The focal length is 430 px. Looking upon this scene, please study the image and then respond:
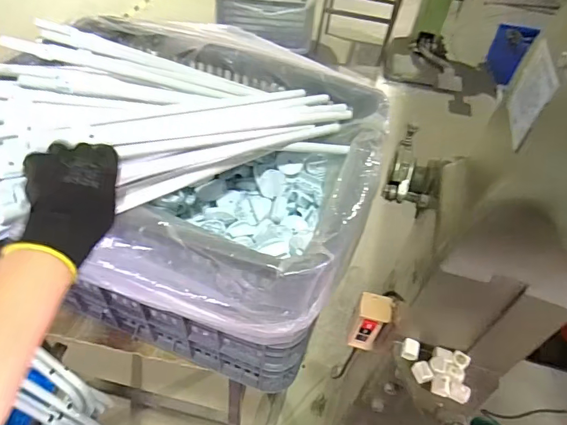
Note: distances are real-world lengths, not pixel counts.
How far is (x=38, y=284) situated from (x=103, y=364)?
1.339 meters

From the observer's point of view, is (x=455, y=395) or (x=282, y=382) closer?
(x=455, y=395)

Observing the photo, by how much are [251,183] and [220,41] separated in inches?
11.18

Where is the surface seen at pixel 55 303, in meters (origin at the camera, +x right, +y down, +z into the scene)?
(-0.185, 0.074, 0.347)

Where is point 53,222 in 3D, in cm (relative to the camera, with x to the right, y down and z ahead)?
(-20.5, 0.9, 38.1)

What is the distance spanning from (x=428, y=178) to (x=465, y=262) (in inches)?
8.13

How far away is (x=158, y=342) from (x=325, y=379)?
0.779 meters

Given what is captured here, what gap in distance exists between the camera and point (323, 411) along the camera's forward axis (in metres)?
1.324

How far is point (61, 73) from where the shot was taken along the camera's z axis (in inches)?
25.82

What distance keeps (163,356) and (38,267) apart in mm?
535

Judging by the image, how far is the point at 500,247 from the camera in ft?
1.506

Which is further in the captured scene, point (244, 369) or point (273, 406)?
point (273, 406)

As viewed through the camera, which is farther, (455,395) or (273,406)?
(273,406)

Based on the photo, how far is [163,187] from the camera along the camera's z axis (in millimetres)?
549

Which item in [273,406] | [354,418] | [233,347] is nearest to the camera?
[233,347]

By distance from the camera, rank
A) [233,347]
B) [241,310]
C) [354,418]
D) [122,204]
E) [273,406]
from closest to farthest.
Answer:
[122,204], [241,310], [233,347], [354,418], [273,406]

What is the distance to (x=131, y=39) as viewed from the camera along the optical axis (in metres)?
0.856

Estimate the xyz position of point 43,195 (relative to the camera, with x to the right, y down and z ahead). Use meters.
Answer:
(-0.219, -0.016, 0.390)

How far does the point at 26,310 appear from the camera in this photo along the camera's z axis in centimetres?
31.8

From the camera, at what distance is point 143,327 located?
81.8 centimetres

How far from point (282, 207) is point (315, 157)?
0.115 metres

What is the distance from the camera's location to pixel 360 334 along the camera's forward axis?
2.370 feet

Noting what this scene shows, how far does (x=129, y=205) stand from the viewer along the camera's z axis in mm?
508
